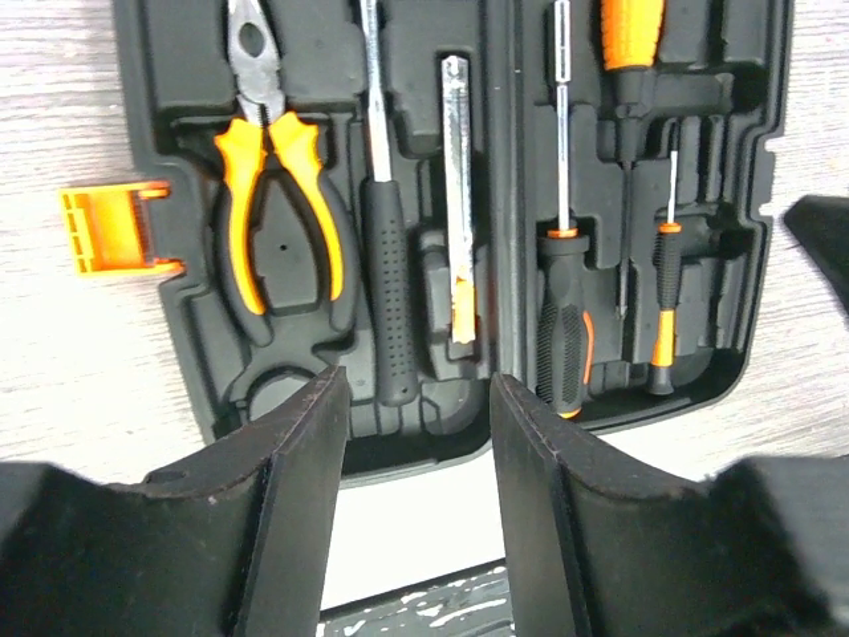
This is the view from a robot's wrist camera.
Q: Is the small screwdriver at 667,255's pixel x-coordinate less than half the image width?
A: No.
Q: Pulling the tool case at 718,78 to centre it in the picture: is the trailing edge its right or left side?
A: Right.
